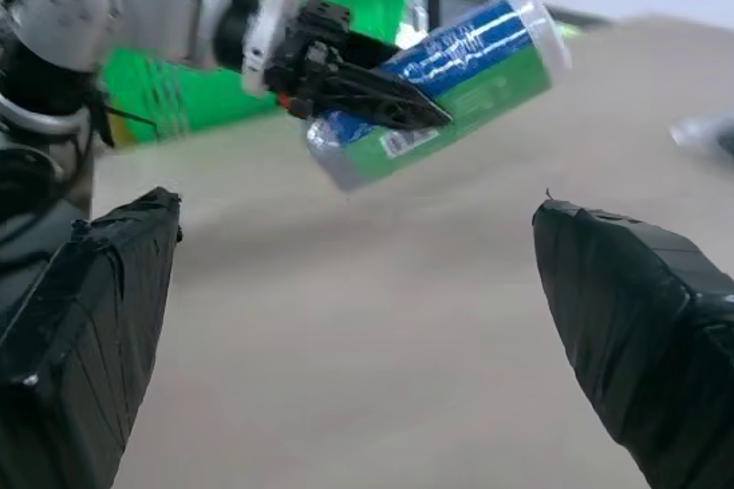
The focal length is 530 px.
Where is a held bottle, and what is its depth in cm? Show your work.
Location: (442, 83)
Edges: (410, 48), (460, 138)
Apparent size = √((460 - 410)² + (138 - 48)²) = 103 px
Physical size ≈ 6.3 cm
Depth = focal length · physical size / apparent size = 530 · 6.3 / 103 = 32.4 cm
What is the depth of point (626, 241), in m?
0.07
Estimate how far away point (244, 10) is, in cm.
31.7
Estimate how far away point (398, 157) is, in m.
0.33
